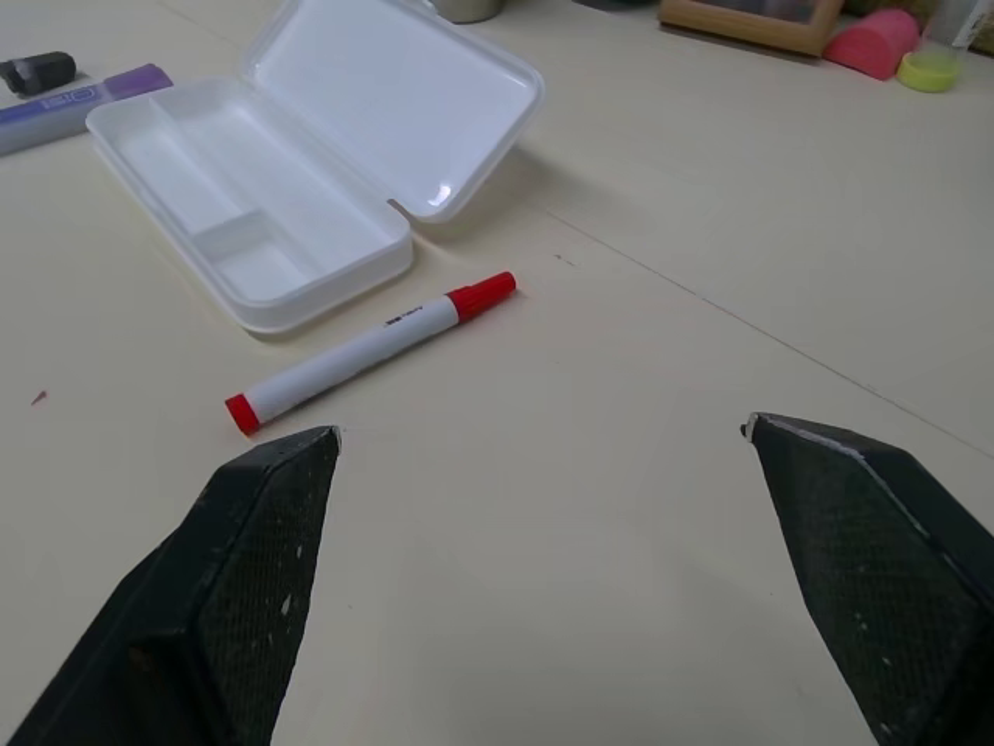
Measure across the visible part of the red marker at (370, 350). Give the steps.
True size ≈ 13.4 cm
Edge pixels: (234, 419), (515, 278)
Size in pixels = √((515 − 234)² + (419 − 278)²) = 314 px
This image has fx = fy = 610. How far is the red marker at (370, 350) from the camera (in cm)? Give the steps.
Distance = focal length × true size / size in pixels = 610 × 13.4 / 314 = 26.0 cm
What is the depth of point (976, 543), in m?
0.061
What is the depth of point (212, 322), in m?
0.267
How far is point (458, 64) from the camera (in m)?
0.305
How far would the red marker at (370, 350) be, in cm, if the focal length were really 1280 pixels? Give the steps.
Distance = focal length × true size / size in pixels = 1280 × 13.4 / 314 = 54.6 cm
